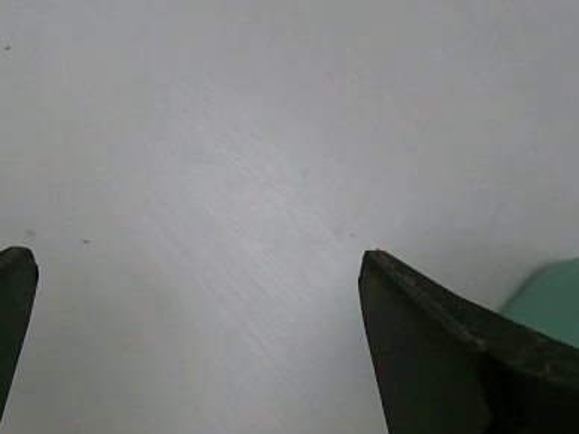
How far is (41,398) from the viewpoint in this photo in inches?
13.68

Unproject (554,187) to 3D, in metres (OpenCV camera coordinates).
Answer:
(0.200, -0.023, 0.471)

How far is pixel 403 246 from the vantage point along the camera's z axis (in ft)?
1.409

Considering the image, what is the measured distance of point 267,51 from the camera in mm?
415

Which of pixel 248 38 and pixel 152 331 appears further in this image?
pixel 248 38

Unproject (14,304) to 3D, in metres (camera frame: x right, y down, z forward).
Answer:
(-0.064, 0.021, 0.130)

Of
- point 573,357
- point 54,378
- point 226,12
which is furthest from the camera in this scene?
point 226,12

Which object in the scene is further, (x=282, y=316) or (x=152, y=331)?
(x=282, y=316)

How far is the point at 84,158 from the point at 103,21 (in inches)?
3.81

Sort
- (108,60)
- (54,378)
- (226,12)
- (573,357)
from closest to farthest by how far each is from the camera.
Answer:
(573,357)
(54,378)
(108,60)
(226,12)

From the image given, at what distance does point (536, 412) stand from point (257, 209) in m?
0.335

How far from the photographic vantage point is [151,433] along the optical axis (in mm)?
365

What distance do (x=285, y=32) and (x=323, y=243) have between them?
0.505ft

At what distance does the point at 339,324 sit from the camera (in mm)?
409

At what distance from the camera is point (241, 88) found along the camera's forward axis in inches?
16.01

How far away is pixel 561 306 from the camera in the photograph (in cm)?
38.4

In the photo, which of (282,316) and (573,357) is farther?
(282,316)

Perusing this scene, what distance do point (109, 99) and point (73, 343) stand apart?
0.161 meters

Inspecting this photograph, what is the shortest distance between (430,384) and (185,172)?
0.305 metres

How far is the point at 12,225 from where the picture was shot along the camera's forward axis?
1.156 feet

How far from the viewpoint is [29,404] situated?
34.5 centimetres

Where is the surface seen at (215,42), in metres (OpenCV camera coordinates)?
(-0.052, -0.123, 0.405)

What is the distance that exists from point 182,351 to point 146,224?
85mm
